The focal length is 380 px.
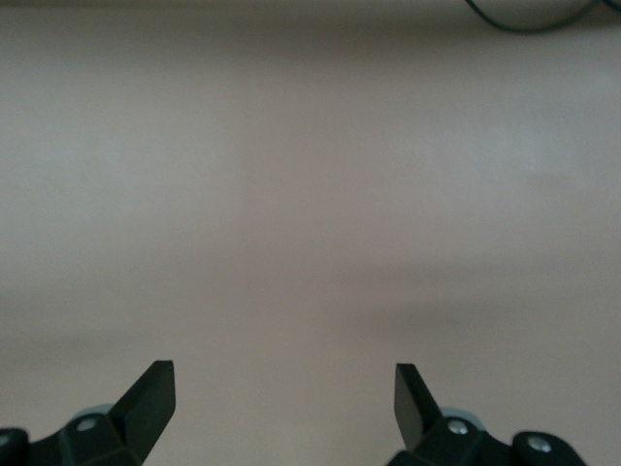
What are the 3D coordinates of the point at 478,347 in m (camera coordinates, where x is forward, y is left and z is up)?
(0.632, -0.281, -0.190)

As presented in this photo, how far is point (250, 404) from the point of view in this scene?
23.95 inches

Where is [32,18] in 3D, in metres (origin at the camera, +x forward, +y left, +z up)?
(0.538, 0.404, 0.311)

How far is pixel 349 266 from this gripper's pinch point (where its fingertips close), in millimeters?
446

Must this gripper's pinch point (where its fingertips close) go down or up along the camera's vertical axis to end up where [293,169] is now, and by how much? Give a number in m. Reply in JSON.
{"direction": "up", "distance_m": 0.161}

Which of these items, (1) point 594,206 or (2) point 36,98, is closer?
(2) point 36,98

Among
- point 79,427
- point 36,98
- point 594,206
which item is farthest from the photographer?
point 594,206

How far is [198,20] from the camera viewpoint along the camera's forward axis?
55.6cm

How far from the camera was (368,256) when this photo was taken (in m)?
0.605

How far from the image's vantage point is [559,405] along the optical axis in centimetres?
65.1

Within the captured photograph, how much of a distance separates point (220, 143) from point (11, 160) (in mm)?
308

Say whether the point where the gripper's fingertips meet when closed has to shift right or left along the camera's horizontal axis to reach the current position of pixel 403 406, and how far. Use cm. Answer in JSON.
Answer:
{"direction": "right", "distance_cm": 4.3}

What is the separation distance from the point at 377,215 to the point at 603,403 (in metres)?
0.527

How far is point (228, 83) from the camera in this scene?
567mm

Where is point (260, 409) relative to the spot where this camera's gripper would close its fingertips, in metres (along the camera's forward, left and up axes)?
(0.446, 0.075, -0.225)

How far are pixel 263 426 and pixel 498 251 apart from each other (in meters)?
0.484

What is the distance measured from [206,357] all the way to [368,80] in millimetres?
507

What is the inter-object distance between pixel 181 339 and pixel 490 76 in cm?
64.7

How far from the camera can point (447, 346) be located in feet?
2.058

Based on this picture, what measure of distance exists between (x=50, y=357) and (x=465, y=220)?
69.1 centimetres

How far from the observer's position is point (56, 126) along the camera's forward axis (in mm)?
552

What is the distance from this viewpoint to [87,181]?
0.562 m

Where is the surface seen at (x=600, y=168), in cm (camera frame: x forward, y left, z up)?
(62.4, -48.2, 11.1)

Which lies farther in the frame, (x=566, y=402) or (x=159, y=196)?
(x=566, y=402)

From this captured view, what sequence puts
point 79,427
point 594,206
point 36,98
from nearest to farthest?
point 79,427 → point 36,98 → point 594,206

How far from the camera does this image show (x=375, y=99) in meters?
0.587

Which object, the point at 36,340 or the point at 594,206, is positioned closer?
the point at 36,340
